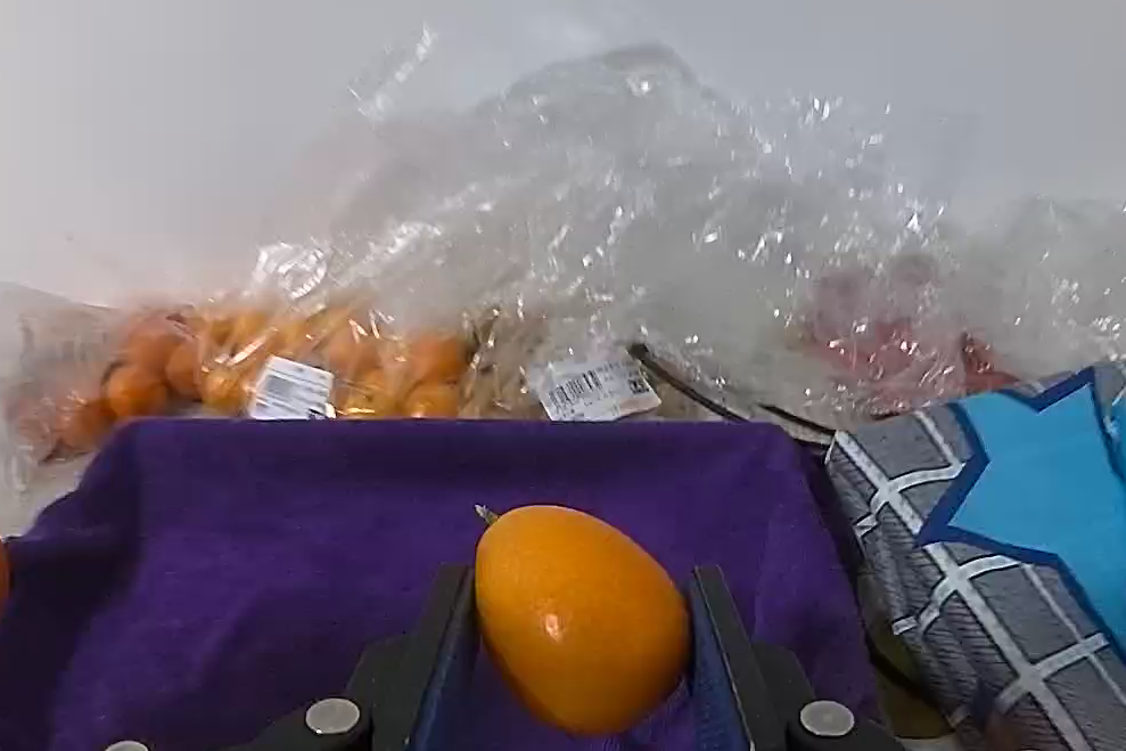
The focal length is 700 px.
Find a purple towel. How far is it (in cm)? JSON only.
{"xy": [214, 580], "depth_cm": 27.5}
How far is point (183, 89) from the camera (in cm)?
36.3
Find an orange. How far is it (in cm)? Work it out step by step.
Location: (581, 617)
Edge pixels: (503, 672), (648, 553)
Apparent span = √((648 - 503)² + (672 - 553)²) = 188 px
Actual span ≈ 2.9 cm
Depth = focal length × actual span / apparent span = 700 × 2.9 / 188 = 10.8 cm
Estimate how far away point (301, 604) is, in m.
0.263
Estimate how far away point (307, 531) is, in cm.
29.8
